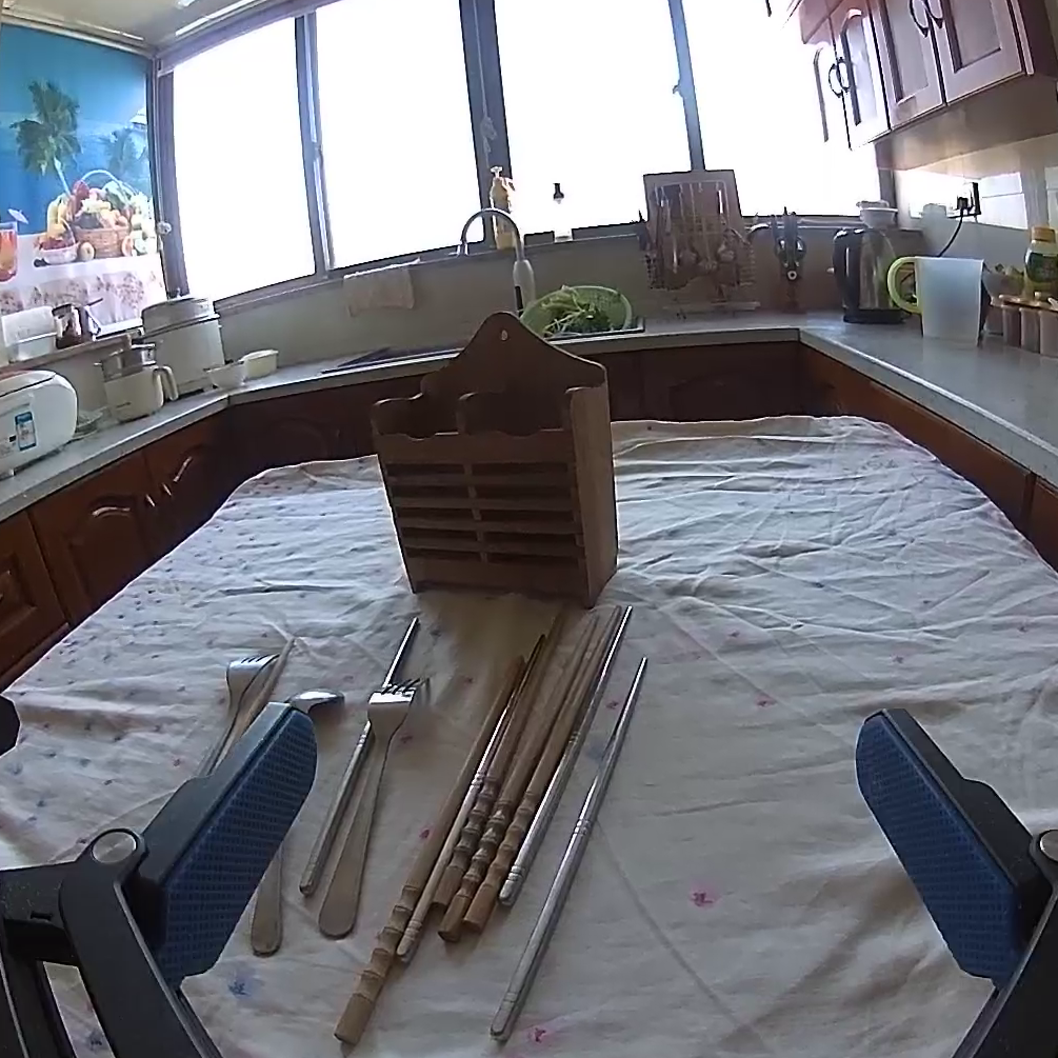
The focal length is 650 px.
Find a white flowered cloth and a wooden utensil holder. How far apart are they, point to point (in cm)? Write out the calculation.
White flowered cloth: pixel (833, 599), depth ≈ 38.2 cm
Wooden utensil holder: pixel (500, 483), depth ≈ 40.2 cm
Gap in the image plane ≈ 21.9 cm
Depth gap = 40.2 - 38.2 = 2.0 cm
Distance = √(gap in the image plane² + depth gap²) = √(21.9² + 2.0²) = 22.0 cm
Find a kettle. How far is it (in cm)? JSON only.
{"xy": [869, 274], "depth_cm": 131.1}
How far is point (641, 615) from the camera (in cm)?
39.6
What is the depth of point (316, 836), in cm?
24.2
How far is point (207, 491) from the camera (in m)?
1.41
